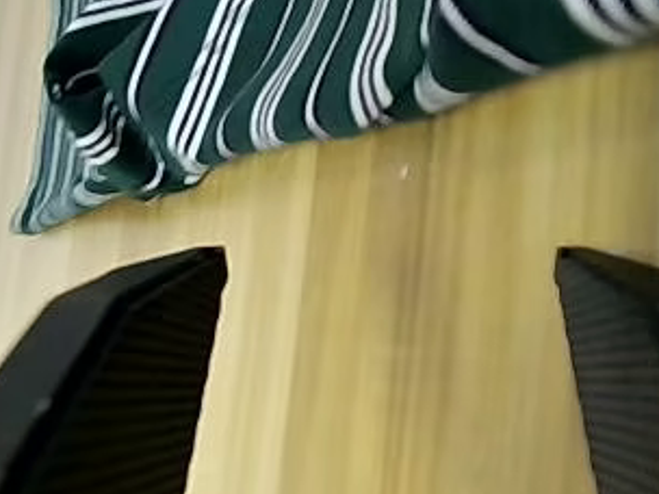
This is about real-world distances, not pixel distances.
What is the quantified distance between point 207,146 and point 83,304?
0.13 metres

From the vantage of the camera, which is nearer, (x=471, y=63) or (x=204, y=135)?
(x=471, y=63)

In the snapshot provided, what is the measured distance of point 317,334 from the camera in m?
0.17

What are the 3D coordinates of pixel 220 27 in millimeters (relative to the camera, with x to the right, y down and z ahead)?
(-33, -66, 193)

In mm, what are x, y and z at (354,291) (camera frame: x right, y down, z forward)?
(6, 10, 156)

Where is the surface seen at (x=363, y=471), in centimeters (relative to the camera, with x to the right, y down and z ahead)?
(0.8, 4.9, 15.0)

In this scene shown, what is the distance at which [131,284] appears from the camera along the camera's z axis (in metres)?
0.08

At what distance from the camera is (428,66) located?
120 millimetres

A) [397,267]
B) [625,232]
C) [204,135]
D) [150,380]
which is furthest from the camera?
[204,135]

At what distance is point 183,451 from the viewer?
0.296 ft

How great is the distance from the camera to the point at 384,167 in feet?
0.49

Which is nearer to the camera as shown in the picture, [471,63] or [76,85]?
[471,63]

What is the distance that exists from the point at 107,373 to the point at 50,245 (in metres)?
0.32

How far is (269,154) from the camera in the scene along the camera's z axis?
18.7 centimetres

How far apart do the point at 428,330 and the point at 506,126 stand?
4.5 centimetres

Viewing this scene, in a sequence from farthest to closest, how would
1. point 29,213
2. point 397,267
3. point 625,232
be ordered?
point 29,213, point 397,267, point 625,232

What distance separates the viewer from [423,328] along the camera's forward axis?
13.8cm

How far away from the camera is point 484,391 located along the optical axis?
0.409 ft

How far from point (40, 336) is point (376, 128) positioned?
9.6cm

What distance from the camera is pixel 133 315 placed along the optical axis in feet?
0.24

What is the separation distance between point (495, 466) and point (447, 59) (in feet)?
0.24

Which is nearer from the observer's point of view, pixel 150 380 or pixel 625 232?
pixel 150 380

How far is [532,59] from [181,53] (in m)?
0.13
